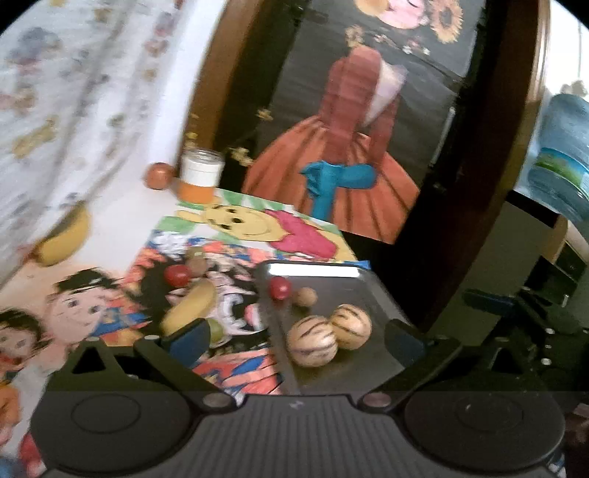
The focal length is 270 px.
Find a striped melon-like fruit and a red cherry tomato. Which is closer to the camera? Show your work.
Striped melon-like fruit: at (311, 342), depth ≈ 25.4 cm
Red cherry tomato: at (279, 284), depth ≈ 35.1 cm
Depths: 25.4 < 35.1
Closer: striped melon-like fruit
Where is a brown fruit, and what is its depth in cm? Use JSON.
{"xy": [160, 173], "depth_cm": 51.5}
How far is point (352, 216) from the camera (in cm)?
94.3
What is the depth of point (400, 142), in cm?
82.4
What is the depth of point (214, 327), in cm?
25.5
